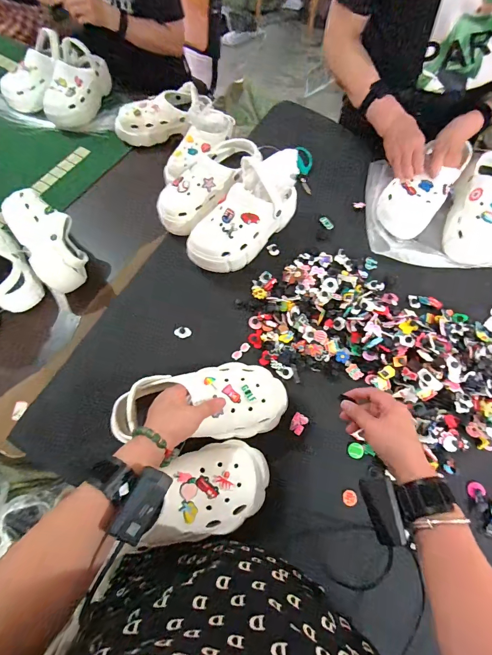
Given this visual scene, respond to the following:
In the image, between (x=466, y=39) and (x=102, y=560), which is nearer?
(x=102, y=560)

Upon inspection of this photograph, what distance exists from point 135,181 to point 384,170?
69.8cm

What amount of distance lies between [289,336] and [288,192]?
291 mm

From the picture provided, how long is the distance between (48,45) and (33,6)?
0.665 m

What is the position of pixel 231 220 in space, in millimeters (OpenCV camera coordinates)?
(-26, -197, 618)

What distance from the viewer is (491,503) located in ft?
1.709

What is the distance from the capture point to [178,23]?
3.490 ft

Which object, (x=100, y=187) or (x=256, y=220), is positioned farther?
(x=100, y=187)

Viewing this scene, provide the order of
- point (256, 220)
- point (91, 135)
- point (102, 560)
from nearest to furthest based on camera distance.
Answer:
point (102, 560)
point (256, 220)
point (91, 135)

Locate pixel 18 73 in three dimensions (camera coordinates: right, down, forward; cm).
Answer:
(-60.8, -68.0, 89.1)

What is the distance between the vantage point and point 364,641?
1.113 feet

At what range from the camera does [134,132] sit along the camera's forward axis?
91.9 centimetres

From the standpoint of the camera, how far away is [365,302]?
24.27 inches

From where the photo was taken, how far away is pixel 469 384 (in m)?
0.575

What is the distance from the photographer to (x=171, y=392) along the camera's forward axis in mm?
474

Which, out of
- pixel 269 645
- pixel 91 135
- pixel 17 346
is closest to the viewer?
pixel 269 645

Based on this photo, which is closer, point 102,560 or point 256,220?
point 102,560

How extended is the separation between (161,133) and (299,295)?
24.81 inches

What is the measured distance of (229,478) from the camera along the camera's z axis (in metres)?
0.468

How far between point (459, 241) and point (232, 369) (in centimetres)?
51.6

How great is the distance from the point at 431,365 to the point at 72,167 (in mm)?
974

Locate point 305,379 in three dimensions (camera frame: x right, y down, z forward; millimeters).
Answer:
(106, 93, 592)

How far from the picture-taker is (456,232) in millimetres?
657
